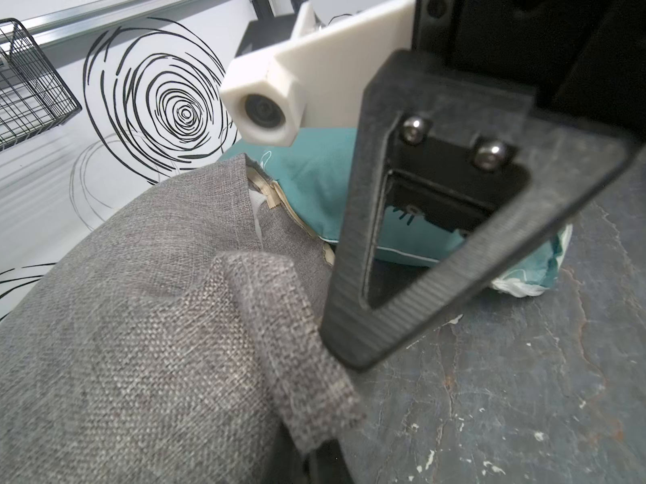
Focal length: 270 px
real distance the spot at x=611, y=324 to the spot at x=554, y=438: 11.0 cm
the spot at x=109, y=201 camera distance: 48.0 cm
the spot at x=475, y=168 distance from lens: 6.7 cm
